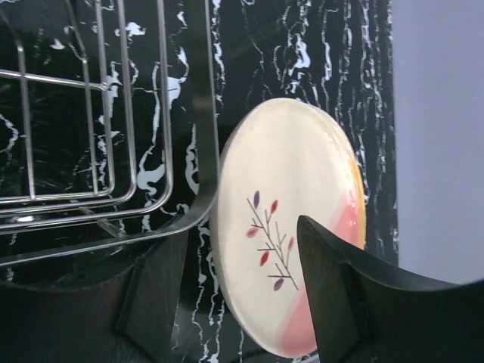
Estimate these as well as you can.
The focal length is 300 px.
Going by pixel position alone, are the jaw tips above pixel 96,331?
yes
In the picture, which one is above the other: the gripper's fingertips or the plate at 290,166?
the plate at 290,166
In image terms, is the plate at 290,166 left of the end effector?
no
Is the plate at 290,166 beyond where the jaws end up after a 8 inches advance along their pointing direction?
no
